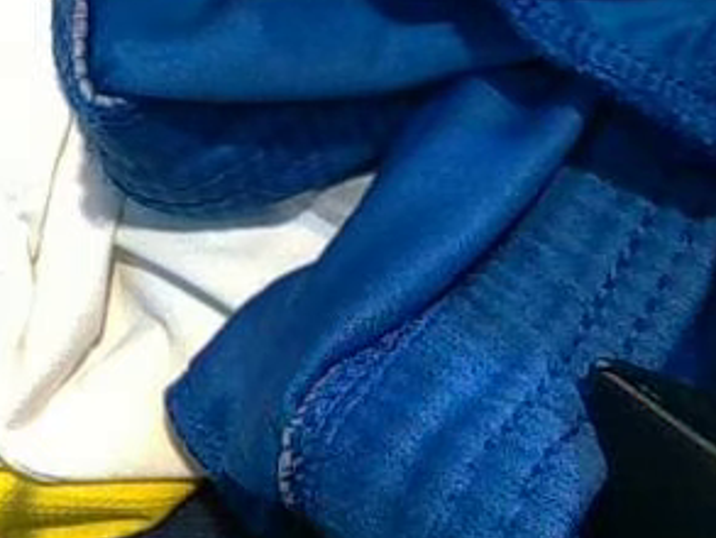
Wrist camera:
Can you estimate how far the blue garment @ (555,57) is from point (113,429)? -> around 8.9 centimetres
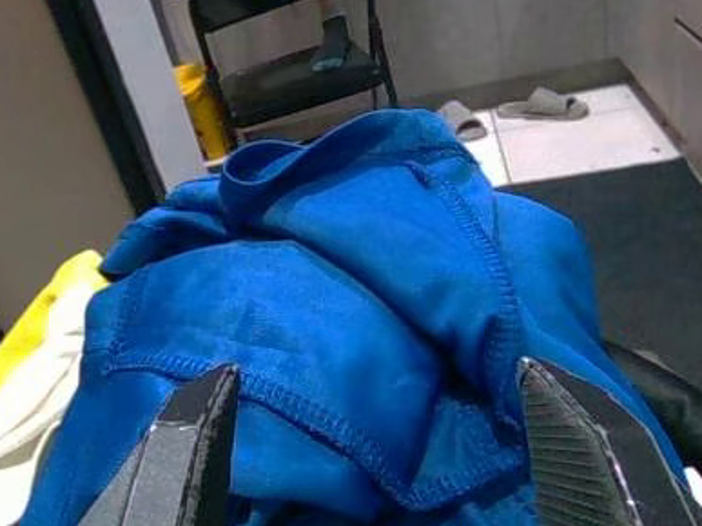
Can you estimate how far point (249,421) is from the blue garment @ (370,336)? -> around 4.1 centimetres
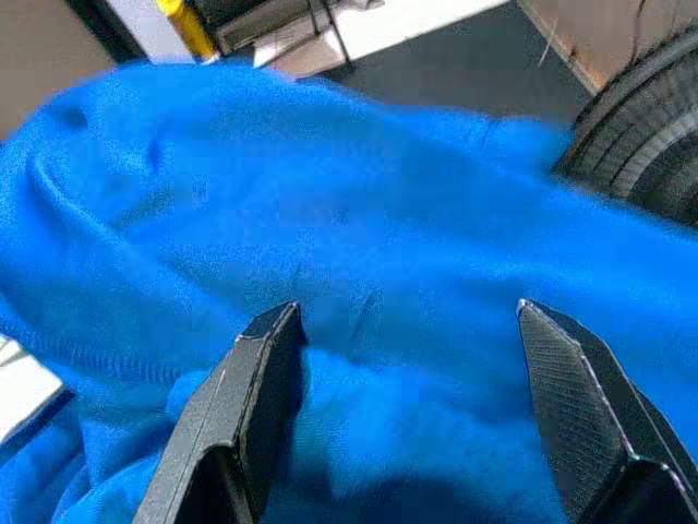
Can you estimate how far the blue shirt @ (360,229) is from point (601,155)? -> around 38.1 centimetres
